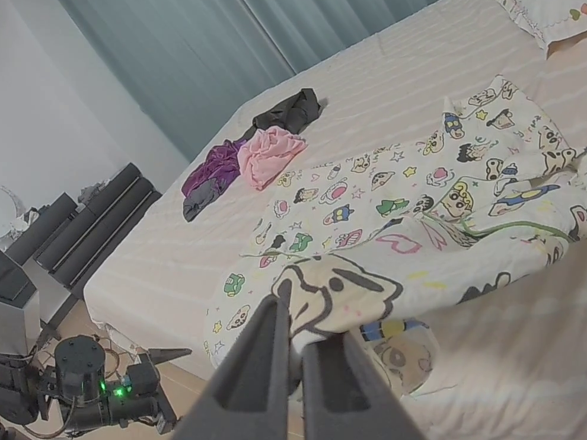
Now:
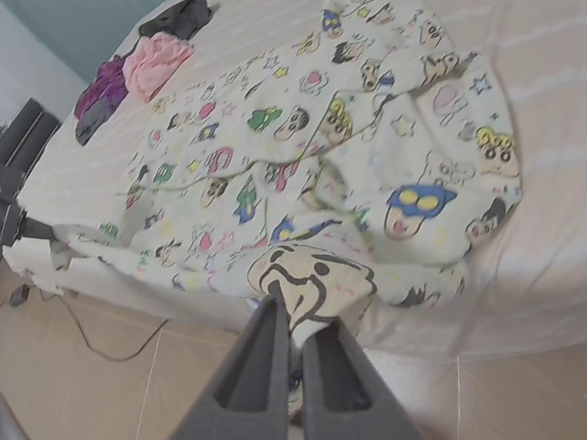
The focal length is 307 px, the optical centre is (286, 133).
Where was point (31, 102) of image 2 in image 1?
[130, 166]
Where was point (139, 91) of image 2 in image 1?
[252, 179]
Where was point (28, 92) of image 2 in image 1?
[128, 156]
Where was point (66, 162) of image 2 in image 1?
[169, 234]
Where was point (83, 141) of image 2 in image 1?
[190, 217]
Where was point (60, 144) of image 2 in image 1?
[162, 214]
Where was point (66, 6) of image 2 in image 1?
[172, 84]
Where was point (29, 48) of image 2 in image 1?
[133, 117]
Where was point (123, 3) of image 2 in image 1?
[226, 86]
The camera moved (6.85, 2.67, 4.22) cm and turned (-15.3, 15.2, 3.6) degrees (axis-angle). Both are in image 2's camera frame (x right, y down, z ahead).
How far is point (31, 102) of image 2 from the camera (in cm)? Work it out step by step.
Match in image 1: (130, 166)
Lens distortion: too large to triangulate
Depth ≈ 216.9 cm
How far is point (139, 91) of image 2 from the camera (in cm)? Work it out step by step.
Match in image 1: (252, 179)
Lens distortion: too large to triangulate
Depth ≈ 70.6 cm
